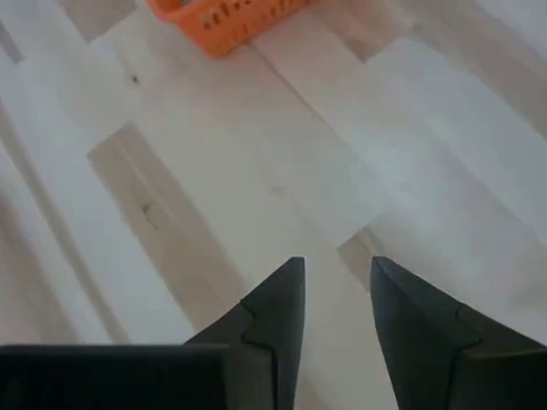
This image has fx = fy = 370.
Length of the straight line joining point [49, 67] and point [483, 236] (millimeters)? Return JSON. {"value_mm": 312}
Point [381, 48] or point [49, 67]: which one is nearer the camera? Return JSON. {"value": "point [381, 48]"}
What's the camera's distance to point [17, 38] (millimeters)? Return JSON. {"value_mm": 292}
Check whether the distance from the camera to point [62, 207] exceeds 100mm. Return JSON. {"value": true}
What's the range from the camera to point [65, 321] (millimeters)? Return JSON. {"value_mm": 230}
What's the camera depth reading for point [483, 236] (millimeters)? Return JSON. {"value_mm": 191}
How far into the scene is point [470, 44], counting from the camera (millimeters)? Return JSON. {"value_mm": 217}
